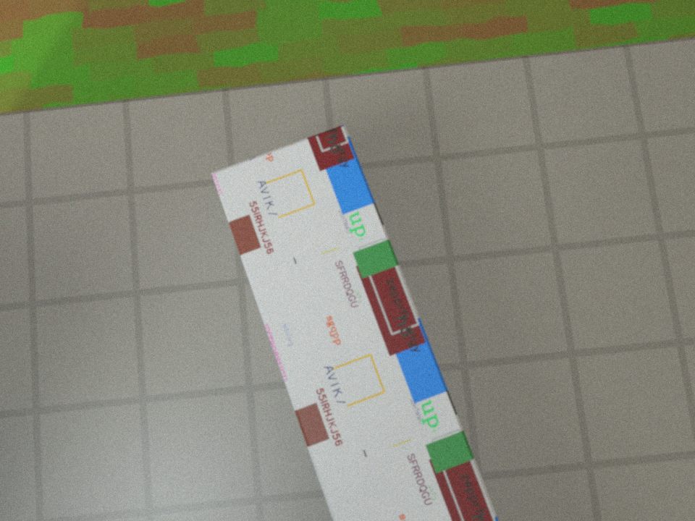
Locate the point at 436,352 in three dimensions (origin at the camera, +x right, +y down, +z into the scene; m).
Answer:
(0.031, 0.032, 0.219)

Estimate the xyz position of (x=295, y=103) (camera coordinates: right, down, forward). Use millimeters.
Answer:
(-19, -58, 234)

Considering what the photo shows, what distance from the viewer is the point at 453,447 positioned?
0.179 metres

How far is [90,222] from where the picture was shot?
229 mm

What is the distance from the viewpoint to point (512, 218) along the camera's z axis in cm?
22.6

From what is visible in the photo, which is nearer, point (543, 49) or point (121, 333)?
point (121, 333)

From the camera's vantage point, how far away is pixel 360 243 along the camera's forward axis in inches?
7.40

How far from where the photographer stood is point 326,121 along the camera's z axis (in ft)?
0.762

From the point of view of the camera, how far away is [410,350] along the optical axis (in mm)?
183

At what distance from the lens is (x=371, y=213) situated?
18.9cm

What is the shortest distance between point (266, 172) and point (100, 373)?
9.4cm

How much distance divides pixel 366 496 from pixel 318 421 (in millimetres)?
24

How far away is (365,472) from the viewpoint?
0.179m

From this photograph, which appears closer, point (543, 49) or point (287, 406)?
point (287, 406)

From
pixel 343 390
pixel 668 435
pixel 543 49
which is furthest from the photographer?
pixel 543 49

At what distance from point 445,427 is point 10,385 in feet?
0.494

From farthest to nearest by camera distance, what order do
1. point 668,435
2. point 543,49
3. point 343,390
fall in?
point 543,49
point 668,435
point 343,390

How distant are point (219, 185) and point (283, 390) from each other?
7.4 centimetres

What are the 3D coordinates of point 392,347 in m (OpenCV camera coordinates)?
(0.013, 0.025, 0.183)

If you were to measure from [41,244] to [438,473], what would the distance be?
158 mm

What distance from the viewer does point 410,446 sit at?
0.179m
